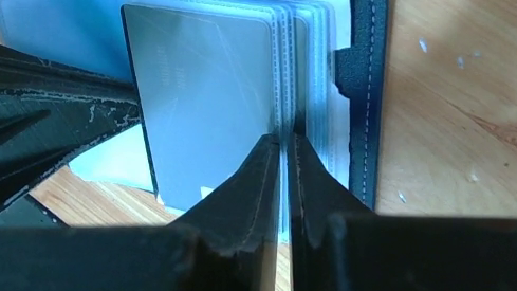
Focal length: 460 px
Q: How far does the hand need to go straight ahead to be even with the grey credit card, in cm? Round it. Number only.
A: 2
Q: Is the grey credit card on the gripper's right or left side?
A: left
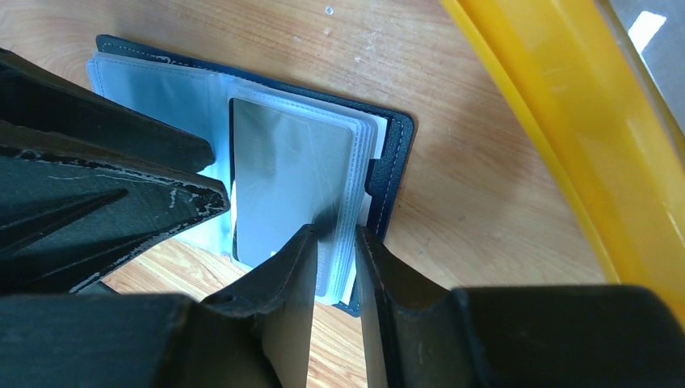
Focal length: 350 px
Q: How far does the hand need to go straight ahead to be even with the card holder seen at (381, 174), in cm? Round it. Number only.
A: 1
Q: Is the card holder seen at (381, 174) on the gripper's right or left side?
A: right
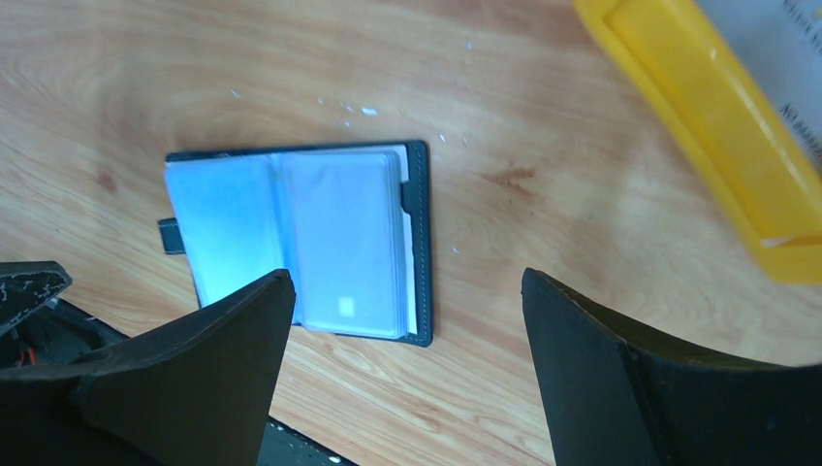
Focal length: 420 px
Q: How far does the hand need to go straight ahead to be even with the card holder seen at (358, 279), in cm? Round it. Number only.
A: 4
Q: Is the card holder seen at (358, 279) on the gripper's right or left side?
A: left
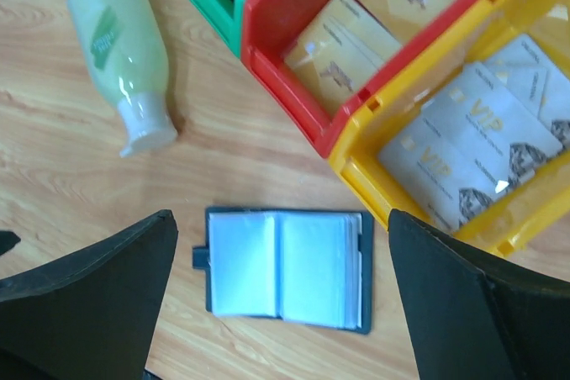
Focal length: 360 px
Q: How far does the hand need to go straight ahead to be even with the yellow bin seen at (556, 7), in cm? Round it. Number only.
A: 13
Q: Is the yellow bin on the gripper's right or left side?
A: right
